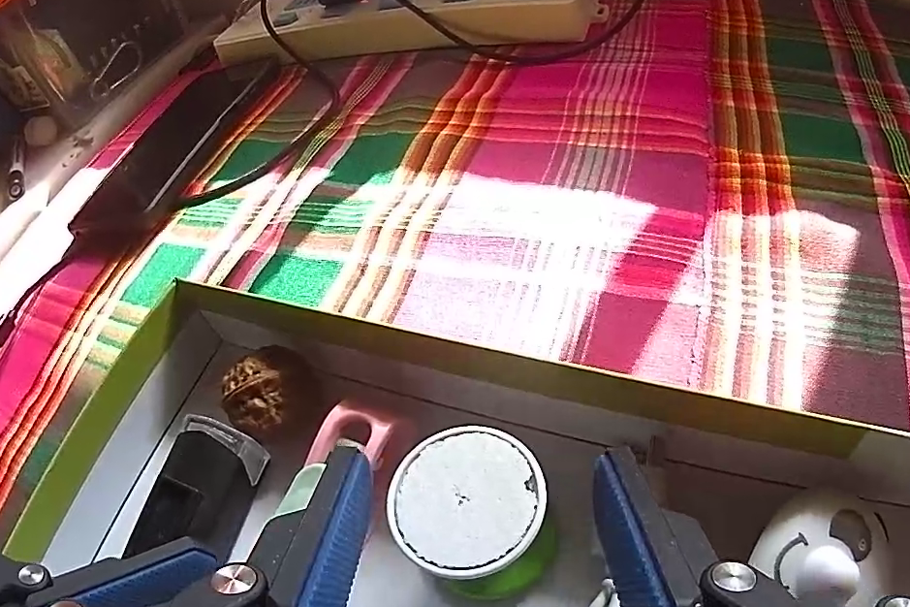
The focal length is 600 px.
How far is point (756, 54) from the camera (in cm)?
26.3
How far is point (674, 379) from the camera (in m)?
0.163
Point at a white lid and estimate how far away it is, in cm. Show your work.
Pixel: (467, 496)
Endpoints: (388, 522), (544, 483)
Span in pixels = √((544 - 388)² + (522 - 483)²) = 161 px
Actual span ≈ 3.4 cm
Distance from the camera = focal length · actual span / span in pixels = 600 · 3.4 / 161 = 12.7 cm
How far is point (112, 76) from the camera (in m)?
0.422
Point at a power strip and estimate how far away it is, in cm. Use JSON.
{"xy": [537, 2], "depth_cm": 28.4}
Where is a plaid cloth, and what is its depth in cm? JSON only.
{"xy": [731, 199], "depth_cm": 20.3}
